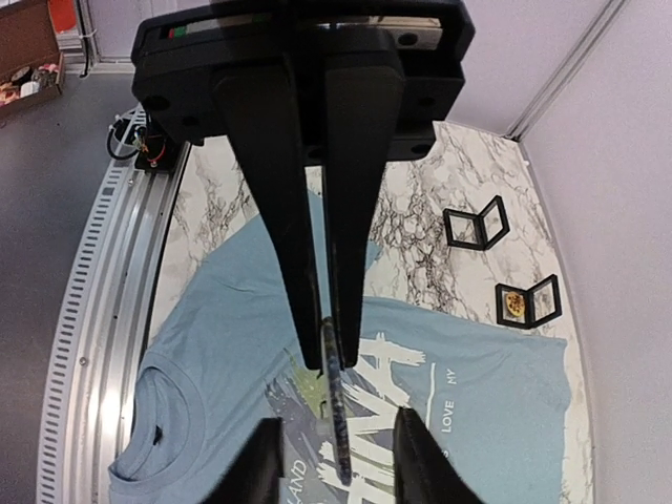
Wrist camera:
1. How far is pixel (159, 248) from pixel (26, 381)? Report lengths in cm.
I get 27 centimeters.
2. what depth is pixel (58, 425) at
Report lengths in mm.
Approximately 321 millimeters.
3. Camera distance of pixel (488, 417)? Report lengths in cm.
45 centimeters from the camera.
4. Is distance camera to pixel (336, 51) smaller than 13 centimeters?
yes
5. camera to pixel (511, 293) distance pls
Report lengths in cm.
The depth is 54 centimeters.
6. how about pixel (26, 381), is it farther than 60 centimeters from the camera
no
